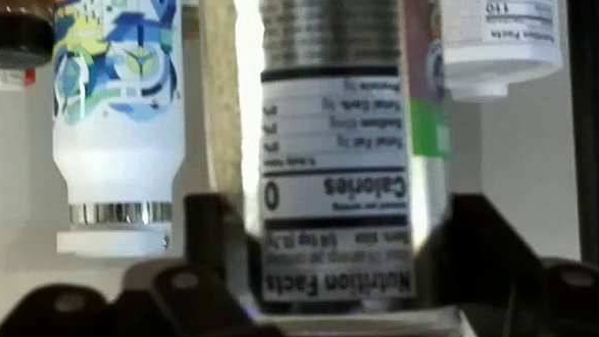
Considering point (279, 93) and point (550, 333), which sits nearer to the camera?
point (550, 333)

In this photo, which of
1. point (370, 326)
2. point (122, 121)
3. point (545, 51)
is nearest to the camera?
point (370, 326)

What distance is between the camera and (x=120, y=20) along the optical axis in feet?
1.295

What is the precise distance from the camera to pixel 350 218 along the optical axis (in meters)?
0.145

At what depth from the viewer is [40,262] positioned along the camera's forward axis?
69.5cm

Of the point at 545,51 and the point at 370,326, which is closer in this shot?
the point at 370,326

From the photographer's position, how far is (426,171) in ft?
0.497

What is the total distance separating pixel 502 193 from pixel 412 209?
23.08 inches

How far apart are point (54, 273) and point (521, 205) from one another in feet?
1.444

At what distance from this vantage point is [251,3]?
0.498 feet

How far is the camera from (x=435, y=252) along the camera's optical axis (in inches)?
5.93

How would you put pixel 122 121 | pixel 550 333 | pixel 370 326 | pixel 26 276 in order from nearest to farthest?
pixel 550 333 < pixel 370 326 < pixel 122 121 < pixel 26 276

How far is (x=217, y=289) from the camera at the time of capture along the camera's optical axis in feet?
0.400

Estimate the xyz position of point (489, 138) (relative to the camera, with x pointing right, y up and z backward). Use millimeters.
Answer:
(171, 27, -712)

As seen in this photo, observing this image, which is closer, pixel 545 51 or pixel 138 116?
pixel 138 116

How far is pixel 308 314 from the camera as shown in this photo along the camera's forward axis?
0.143m

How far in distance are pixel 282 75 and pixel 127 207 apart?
27.2 cm

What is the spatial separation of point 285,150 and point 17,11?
310mm

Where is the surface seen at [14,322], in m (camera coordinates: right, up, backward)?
(-0.042, -0.023, -0.107)

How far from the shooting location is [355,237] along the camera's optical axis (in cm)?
14.4

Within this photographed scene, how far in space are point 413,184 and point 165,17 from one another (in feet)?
0.958

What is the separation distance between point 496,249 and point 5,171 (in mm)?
633

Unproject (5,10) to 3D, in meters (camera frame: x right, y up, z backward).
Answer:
(-0.163, 0.088, -0.400)
